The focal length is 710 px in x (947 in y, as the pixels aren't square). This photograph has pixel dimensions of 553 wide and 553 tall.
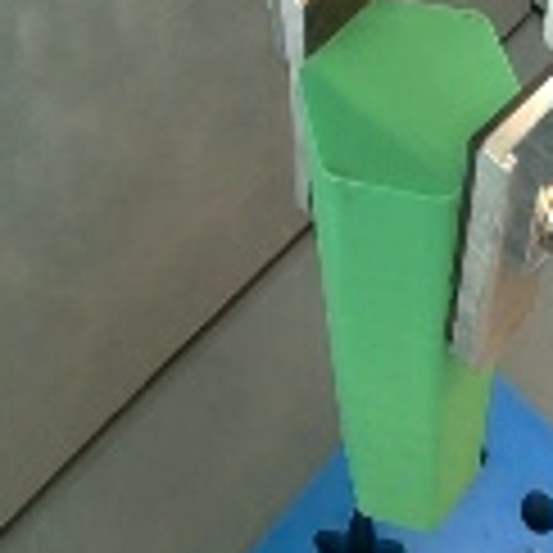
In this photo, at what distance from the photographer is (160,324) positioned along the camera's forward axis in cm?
46.5

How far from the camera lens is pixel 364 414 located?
16.5 cm

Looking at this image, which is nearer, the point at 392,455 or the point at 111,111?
the point at 392,455

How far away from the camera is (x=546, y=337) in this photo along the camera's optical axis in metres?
0.458

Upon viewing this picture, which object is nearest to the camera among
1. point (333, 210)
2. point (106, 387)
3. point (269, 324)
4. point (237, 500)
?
point (333, 210)

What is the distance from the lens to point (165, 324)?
0.467 metres

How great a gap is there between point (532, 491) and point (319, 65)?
270 mm

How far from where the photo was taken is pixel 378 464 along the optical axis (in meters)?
0.177

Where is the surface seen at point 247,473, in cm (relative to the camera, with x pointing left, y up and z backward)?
(1.8, -9.0, -42.8)

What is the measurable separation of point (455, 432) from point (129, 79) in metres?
0.313

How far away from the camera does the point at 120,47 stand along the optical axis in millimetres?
419

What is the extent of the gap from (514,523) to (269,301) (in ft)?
0.693

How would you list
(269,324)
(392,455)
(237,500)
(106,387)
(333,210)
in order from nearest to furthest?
(333,210) → (392,455) → (237,500) → (106,387) → (269,324)

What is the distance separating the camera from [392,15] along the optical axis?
14.7cm

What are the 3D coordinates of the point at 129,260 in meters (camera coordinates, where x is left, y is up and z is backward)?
(0.089, 0.006, -0.452)

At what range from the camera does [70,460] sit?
0.445 m

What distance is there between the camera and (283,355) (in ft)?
1.541

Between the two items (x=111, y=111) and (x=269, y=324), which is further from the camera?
(x=269, y=324)

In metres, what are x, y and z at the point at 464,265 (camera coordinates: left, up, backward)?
(-0.034, 0.002, -0.125)

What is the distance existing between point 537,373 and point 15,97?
32.5 centimetres

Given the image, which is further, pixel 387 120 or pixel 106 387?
pixel 106 387

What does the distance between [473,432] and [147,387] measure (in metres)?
0.319

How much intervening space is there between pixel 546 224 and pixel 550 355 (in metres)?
0.369
